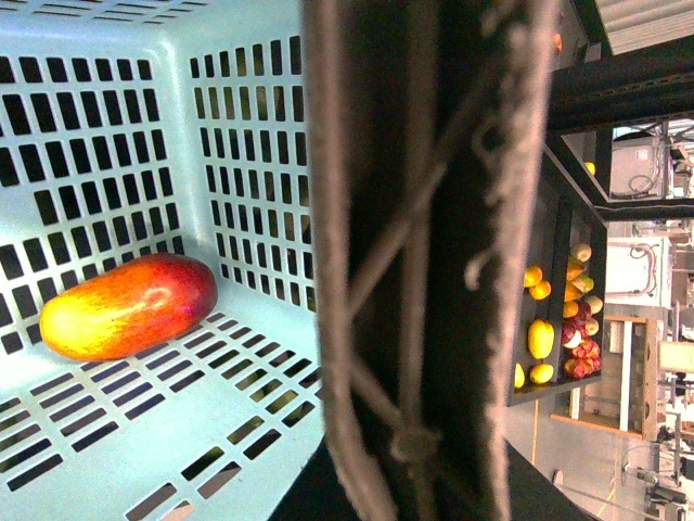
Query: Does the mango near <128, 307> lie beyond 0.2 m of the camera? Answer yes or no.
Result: yes
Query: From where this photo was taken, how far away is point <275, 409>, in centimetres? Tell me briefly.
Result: From the lens, point <275, 409> is about 26.3 cm away.
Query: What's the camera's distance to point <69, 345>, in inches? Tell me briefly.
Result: Measured from the camera, point <69, 345> is 10.2 in away.
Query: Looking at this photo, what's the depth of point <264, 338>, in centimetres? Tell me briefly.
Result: In camera coordinates, point <264, 338> has a depth of 32.1 cm.
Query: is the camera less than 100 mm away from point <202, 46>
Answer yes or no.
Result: no
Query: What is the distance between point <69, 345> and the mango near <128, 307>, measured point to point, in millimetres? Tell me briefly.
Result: The Euclidean distance from point <69, 345> to the mango near <128, 307> measures 39 mm.
